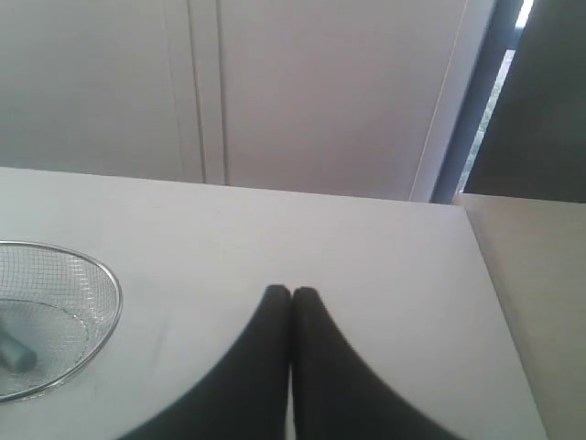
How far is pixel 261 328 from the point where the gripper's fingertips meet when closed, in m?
0.031

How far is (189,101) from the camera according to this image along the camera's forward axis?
3.169ft

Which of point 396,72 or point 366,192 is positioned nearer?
point 396,72

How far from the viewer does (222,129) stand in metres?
1.004

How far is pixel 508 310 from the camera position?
607 millimetres

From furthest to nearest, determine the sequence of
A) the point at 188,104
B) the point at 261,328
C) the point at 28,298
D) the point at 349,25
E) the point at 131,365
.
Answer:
the point at 188,104
the point at 349,25
the point at 28,298
the point at 131,365
the point at 261,328

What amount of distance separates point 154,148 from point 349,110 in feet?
1.493

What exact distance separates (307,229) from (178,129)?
17.89 inches

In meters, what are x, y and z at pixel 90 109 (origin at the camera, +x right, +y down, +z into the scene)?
(-0.443, -0.199, 0.999)

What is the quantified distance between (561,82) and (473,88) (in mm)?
155

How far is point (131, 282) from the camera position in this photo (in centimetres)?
63.2

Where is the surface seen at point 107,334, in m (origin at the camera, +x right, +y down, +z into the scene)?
(-0.209, 0.151, 0.515)

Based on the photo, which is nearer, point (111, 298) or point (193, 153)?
point (111, 298)

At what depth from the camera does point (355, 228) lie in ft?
2.370

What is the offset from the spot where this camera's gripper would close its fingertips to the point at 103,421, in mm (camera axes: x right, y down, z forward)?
(-198, 201, 362)

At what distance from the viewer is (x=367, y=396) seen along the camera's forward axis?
0.222ft

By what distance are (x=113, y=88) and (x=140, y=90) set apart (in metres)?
0.057

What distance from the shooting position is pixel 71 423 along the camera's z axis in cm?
47.8

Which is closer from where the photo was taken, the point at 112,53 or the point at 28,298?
the point at 28,298

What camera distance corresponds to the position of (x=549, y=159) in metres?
0.958

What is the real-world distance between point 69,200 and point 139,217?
0.455ft

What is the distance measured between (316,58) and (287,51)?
5.9 cm

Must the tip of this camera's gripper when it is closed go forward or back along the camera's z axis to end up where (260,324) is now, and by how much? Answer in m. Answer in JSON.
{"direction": "back", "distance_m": 0.027}

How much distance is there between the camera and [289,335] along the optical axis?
9.3cm

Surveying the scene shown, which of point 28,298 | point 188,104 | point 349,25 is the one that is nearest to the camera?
point 28,298

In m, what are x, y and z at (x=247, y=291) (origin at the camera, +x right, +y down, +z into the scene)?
(-0.061, 0.124, 0.620)

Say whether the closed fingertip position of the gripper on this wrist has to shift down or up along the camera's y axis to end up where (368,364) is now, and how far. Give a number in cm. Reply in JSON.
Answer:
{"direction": "down", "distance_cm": 16.1}
